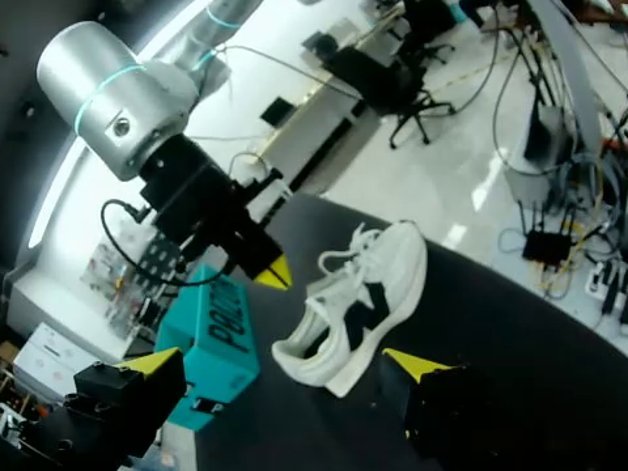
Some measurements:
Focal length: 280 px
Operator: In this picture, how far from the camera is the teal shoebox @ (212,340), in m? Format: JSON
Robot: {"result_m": 0.507}
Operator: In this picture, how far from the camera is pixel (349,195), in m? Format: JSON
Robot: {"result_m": 2.371}
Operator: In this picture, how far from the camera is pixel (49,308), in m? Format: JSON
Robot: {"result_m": 2.188}
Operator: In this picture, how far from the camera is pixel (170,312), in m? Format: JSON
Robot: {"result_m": 0.826}
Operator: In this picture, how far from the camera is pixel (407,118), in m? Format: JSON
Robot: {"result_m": 2.098}
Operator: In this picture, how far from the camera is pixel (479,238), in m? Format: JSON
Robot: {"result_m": 1.152}
